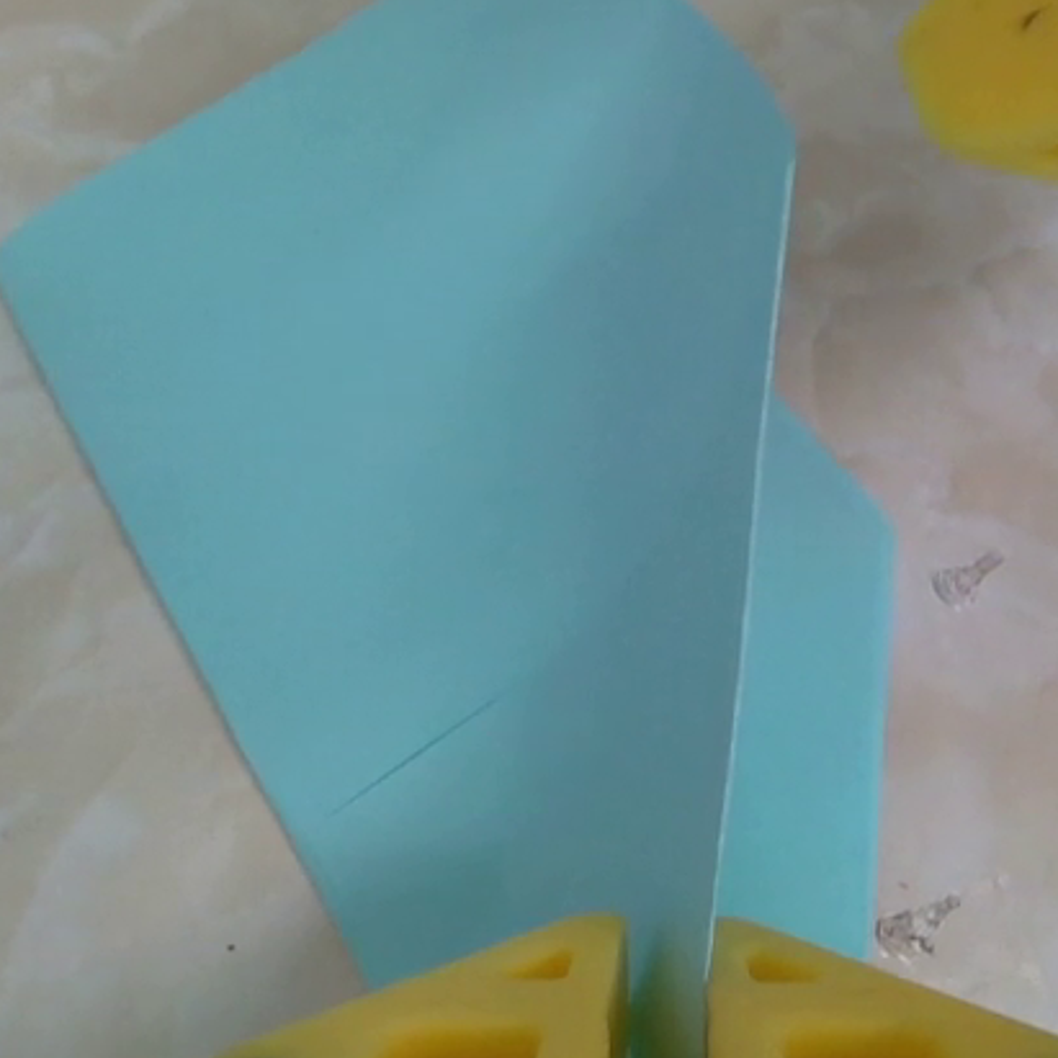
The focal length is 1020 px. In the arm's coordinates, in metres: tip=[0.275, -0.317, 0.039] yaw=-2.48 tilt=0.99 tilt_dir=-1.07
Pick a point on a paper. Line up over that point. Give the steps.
Paper: at (400, 343)
Spot straight below the gripper: (607, 1004)
Gap right in the image ~ -0.036 m
Gap up in the image ~ 0.092 m
Image right, in the arm's axes = (cos(yaw), sin(yaw)) = (cos(-2.48), sin(-2.48)) = (-0.789, -0.614)
Image up, in the arm's axes = (-sin(yaw), cos(yaw)) = (0.614, -0.789)
Move = gap right * image right + gap up * image up = -0.036 * (-0.789, -0.614) + 0.092 * (0.614, -0.789) = (0.085, -0.050) m
Goal = tip + move = (0.275, -0.317) + (0.085, -0.050) = (0.360, -0.367) m
Length of the move = sqrt(0.085**2 + (-0.050)**2) = 0.099 m
Lined up before the move (within 0.02 m)? 0.099 >= 0.02, so no
